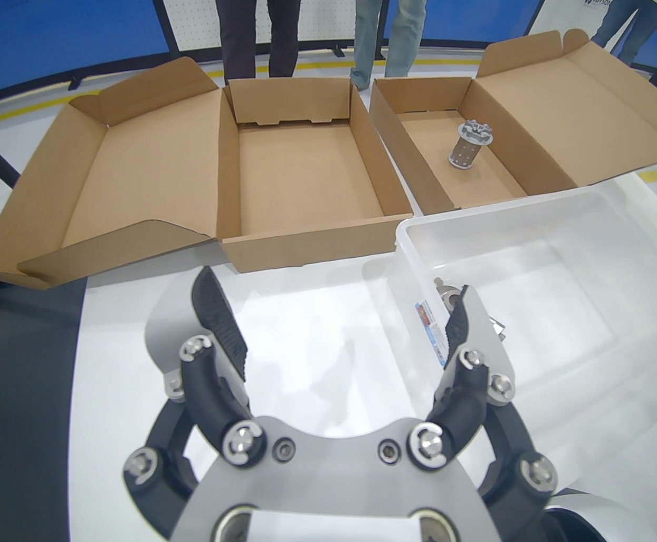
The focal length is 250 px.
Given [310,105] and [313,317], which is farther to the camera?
[310,105]

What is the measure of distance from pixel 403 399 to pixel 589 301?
0.293m

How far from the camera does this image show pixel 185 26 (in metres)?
1.277

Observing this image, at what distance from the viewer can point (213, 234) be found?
25.2 cm

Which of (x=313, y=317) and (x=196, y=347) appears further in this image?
(x=313, y=317)

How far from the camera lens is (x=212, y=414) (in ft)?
0.226

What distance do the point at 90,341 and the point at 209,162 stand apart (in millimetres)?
252

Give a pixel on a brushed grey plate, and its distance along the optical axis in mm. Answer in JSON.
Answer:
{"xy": [334, 470], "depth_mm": 55}

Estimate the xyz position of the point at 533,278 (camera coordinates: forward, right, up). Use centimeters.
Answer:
(33.2, 27.7, -1.0)

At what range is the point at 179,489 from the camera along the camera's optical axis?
0.205 ft

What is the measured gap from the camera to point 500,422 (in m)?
0.076

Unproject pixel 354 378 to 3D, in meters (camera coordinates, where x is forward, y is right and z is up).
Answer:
(0.263, 0.027, -0.114)

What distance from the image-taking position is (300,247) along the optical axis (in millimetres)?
289

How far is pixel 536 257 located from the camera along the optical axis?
348mm

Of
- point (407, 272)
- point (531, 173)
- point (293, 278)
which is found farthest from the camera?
point (531, 173)

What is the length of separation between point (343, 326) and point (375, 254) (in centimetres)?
10.7

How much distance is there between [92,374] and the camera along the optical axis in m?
0.254

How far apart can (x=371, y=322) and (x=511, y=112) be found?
17.09 inches
